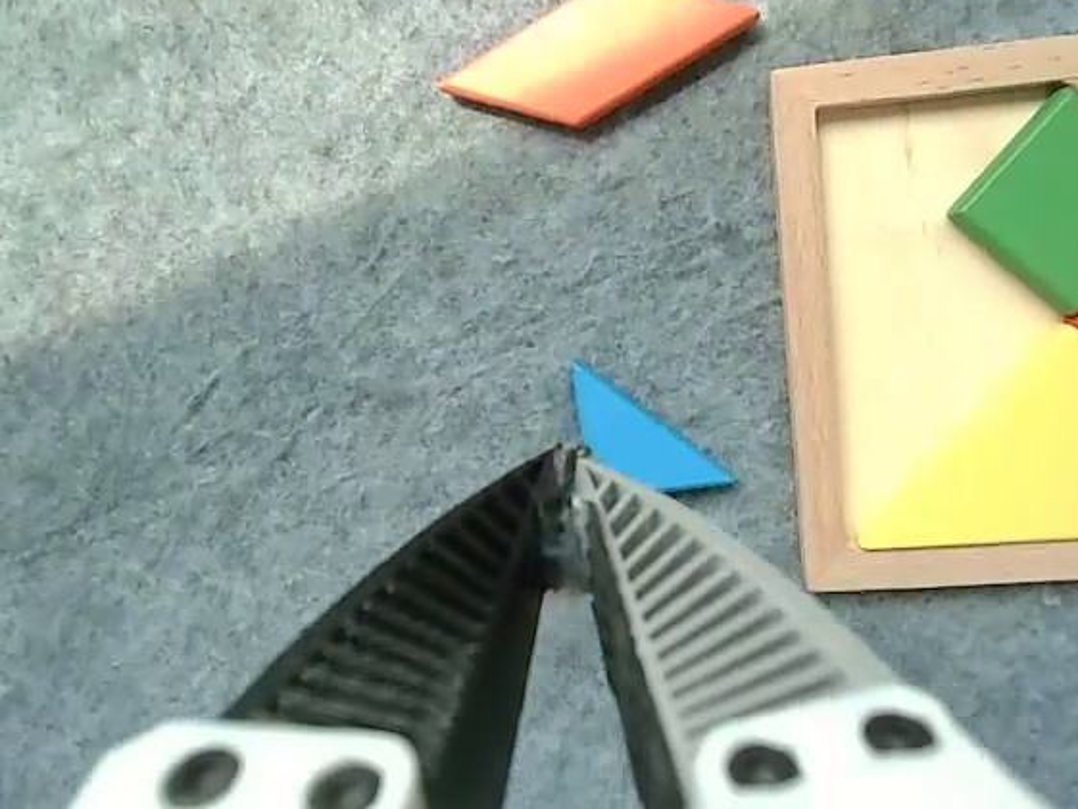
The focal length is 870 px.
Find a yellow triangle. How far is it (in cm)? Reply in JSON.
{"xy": [1073, 454], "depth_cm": 19.4}
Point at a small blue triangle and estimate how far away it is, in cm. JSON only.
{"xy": [629, 442], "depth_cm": 20.5}
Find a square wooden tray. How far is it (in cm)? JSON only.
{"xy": [881, 137], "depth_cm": 19.7}
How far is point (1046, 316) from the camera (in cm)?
19.7
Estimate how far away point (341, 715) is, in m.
0.08
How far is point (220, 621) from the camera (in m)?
0.23
